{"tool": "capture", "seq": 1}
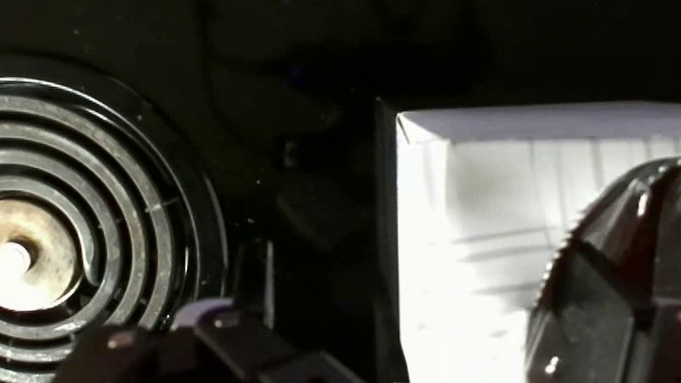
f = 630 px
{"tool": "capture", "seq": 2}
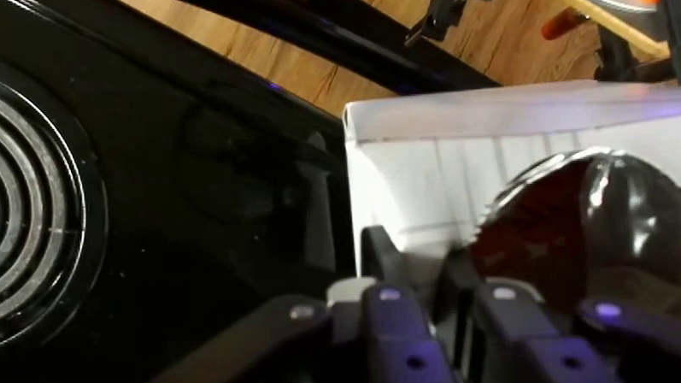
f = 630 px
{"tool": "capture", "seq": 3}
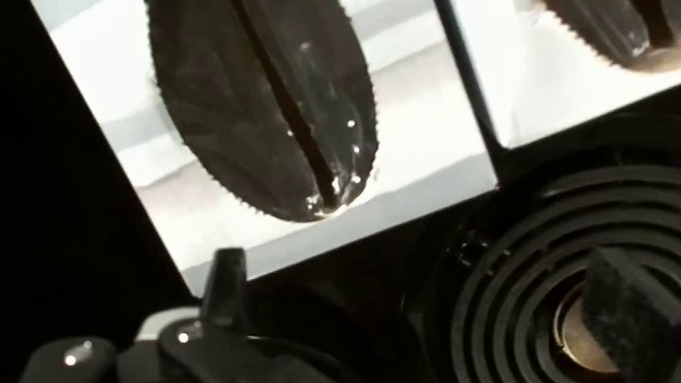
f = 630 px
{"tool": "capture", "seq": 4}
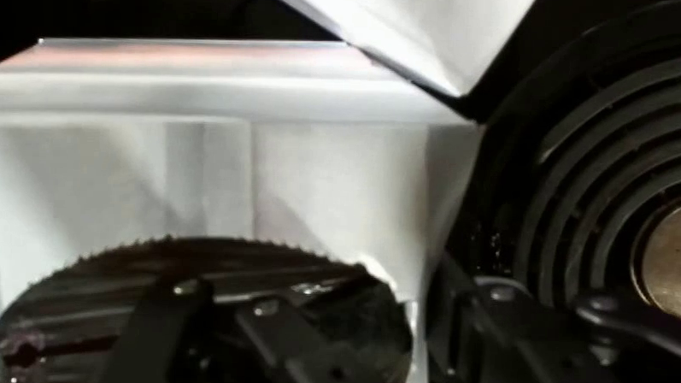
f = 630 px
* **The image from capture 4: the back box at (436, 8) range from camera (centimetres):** 16.4
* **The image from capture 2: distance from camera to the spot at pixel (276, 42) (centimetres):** 132.6
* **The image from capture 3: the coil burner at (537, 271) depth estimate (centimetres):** 35.4
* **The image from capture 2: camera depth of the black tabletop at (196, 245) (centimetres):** 36.3
